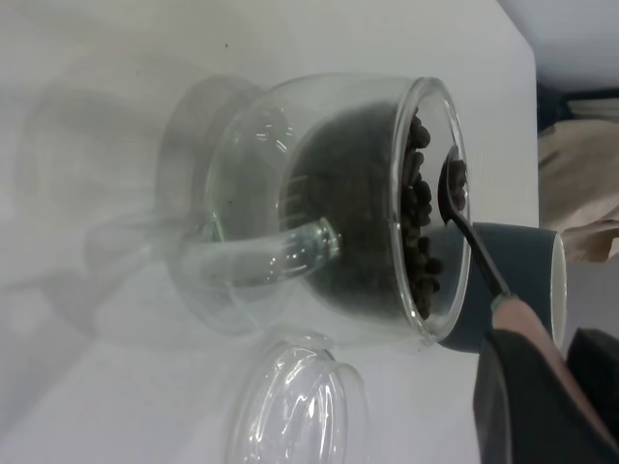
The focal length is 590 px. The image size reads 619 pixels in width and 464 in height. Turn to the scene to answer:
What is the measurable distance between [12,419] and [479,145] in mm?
531

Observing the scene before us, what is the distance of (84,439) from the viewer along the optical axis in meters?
0.17

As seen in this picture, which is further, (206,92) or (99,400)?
(206,92)

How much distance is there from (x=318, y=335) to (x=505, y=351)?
19.0cm

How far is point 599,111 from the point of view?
1117 mm

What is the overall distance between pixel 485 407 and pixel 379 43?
0.984ft

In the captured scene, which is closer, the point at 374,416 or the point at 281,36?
the point at 281,36

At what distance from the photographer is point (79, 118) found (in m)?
0.17

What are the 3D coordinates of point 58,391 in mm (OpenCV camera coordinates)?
(-71, 42, 166)

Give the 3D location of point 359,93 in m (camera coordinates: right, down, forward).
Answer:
(0.024, -0.082, 0.333)

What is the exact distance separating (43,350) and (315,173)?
0.313ft

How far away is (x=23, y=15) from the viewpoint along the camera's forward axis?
159 millimetres

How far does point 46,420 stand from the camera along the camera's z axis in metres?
0.16

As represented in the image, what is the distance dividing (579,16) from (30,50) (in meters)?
0.79

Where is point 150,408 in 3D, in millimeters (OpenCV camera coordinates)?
(-54, 56, 196)

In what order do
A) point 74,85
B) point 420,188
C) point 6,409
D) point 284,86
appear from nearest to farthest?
point 6,409 → point 74,85 → point 420,188 → point 284,86

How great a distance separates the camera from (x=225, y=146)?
9.03 inches

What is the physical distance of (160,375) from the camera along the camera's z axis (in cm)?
20.0

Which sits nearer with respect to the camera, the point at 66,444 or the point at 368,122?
the point at 66,444

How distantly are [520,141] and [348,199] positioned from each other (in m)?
0.70

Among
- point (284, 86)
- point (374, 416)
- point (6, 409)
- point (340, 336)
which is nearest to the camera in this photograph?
point (6, 409)

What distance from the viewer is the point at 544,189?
1.16 metres

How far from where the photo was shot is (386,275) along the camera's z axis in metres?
0.18
